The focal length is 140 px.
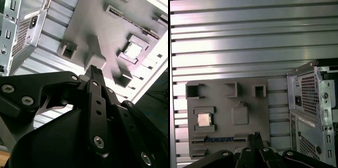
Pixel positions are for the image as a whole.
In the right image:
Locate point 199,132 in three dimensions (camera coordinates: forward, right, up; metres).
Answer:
(0.357, -0.146, -0.129)

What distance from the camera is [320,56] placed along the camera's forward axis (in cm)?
39.5

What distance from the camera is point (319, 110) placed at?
0.21 meters

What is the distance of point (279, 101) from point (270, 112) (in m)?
0.04

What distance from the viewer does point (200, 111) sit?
1.170ft

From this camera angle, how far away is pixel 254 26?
15.36 inches

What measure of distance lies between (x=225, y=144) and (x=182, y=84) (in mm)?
201

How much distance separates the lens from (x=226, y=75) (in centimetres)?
38.0

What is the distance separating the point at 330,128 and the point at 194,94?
312mm

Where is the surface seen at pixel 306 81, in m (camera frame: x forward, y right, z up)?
(0.295, 0.110, 0.006)

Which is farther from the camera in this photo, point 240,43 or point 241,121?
point 240,43

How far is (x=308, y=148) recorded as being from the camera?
0.27 meters

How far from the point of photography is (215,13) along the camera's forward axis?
38.6 centimetres

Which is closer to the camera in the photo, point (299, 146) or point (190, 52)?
point (299, 146)

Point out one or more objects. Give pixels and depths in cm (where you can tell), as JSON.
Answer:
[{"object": "holder block", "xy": [249, 105]}, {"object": "cpu", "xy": [203, 120], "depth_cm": 35.2}]

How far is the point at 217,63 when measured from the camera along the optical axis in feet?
1.25

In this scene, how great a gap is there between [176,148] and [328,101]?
0.39m
